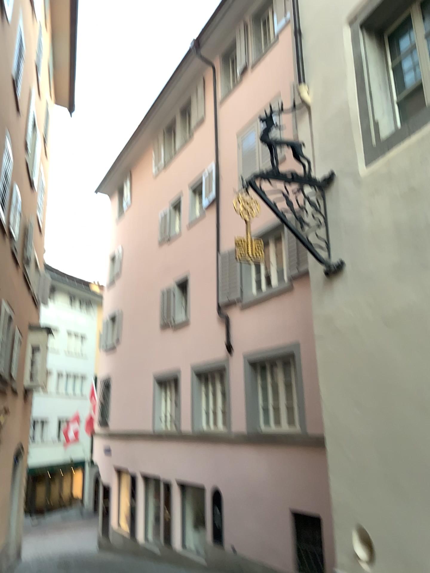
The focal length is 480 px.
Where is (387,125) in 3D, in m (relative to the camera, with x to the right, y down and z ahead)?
(1.47, -1.37, 4.09)

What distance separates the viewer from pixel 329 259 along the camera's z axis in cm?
448

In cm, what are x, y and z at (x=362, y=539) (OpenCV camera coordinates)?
(117, 203, 381)

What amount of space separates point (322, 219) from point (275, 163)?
0.72 meters

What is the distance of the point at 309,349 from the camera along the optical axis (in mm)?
4770

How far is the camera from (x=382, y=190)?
12.7 feet

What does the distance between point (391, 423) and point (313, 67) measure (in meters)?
3.53

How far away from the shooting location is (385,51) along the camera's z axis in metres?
4.28

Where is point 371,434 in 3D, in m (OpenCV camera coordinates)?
(1.24, 1.19, 3.82)

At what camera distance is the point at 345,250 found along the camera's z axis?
14.1ft

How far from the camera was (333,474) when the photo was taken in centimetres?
424

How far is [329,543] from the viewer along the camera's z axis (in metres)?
4.32

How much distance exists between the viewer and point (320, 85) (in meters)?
4.80

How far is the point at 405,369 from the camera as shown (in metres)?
3.52

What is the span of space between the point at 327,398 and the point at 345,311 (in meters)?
0.84
